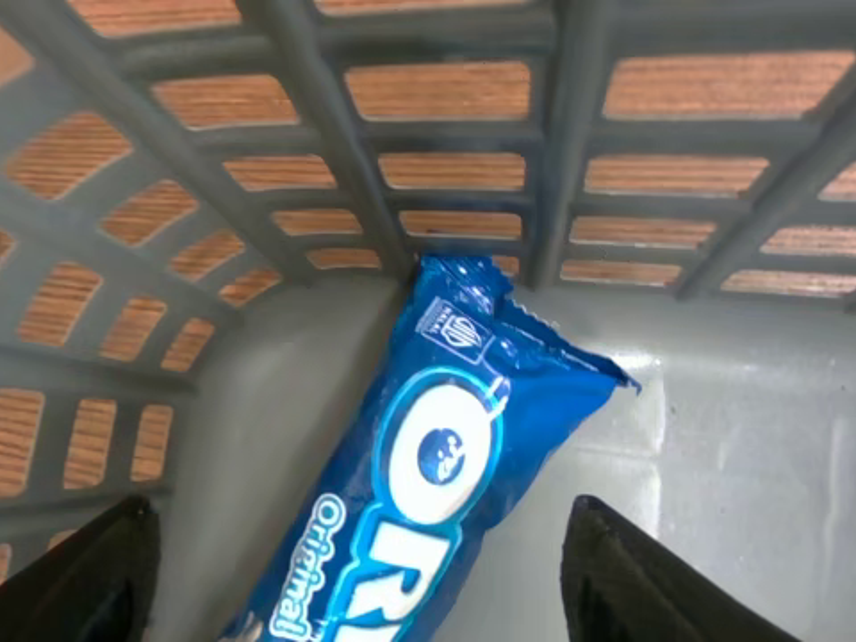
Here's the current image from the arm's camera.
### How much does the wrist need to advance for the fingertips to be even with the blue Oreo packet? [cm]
2.7

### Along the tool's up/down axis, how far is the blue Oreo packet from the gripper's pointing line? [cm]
up 1.0

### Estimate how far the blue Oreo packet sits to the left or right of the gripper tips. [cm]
right 2.7

